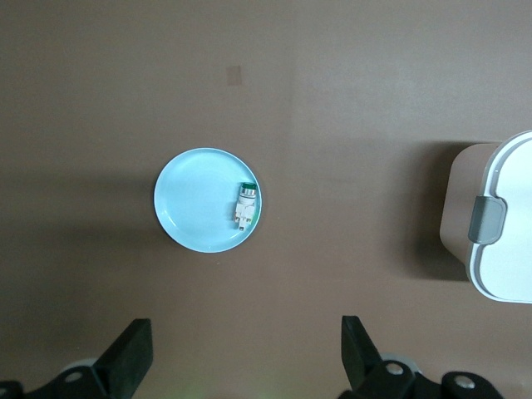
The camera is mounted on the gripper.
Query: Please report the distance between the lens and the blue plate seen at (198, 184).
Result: It's about 22.2 inches away.
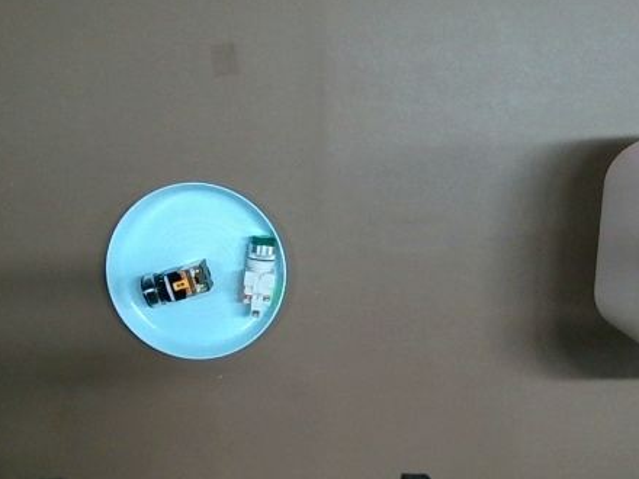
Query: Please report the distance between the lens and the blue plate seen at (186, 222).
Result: It's about 23.0 inches away.
